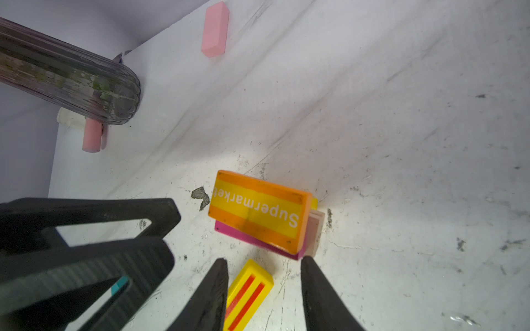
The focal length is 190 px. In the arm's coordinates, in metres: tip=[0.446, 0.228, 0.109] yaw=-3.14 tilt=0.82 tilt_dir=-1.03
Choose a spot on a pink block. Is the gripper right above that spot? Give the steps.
Pink block: pixel (215, 28)
Going straight down, the gripper lands at: (306, 237)
Error right in the image ≈ -0.099 m
Error up in the image ≈ 0.237 m
Image right, in the arm's axes = (cos(yaw), sin(yaw)) = (cos(-3.14), sin(-3.14)) = (-1.000, -0.002)
Image up, in the arm's axes = (-sin(yaw), cos(yaw)) = (0.002, -1.000)
Move = error right × image right + error up × image up = -0.099 × (-1.000, -0.002) + 0.237 × (0.002, -1.000) = (0.099, -0.237) m
New position = tip + move = (0.446, 0.228) + (0.099, -0.237) = (0.545, -0.009) m
Length of the move = √(0.099² + (-0.237)²) = 0.257 m
Lined up (within 0.02 m)? 0.257 ≥ 0.02, so no
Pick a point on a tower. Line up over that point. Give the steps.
Tower: pixel (258, 212)
Going straight down, the gripper lands at: (306, 237)
Error right in the image ≈ 0.000 m
Error up in the image ≈ 0.025 m
Image right, in the arm's axes = (cos(yaw), sin(yaw)) = (cos(-3.14), sin(-3.14)) = (-1.000, -0.002)
Image up, in the arm's axes = (-sin(yaw), cos(yaw)) = (0.002, -1.000)
Move = error right × image right + error up × image up = 0.000 × (-1.000, -0.002) + 0.025 × (0.002, -1.000) = (0.000, -0.025) m
New position = tip + move = (0.446, 0.228) + (0.000, -0.025) = (0.446, 0.203) m
Length of the move = √(0.000² + (-0.025)²) = 0.025 m
Lined up to begin with (within 0.02 m)? 0.025 ≥ 0.02, so no
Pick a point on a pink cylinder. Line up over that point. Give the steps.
Pink cylinder: pixel (92, 137)
Going straight down, the gripper lands at: (306, 237)
Error right in the image ≈ -0.386 m
Error up in the image ≈ 0.143 m
Image right, in the arm's axes = (cos(yaw), sin(yaw)) = (cos(-3.14), sin(-3.14)) = (-1.000, -0.002)
Image up, in the arm's axes = (-sin(yaw), cos(yaw)) = (0.002, -1.000)
Move = error right × image right + error up × image up = -0.386 × (-1.000, -0.002) + 0.143 × (0.002, -1.000) = (0.386, -0.142) m
New position = tip + move = (0.446, 0.228) + (0.386, -0.142) = (0.832, 0.086) m
Length of the move = √(0.386² + (-0.142)²) = 0.411 m
Lined up to begin with (within 0.02 m)? 0.411 ≥ 0.02, so no
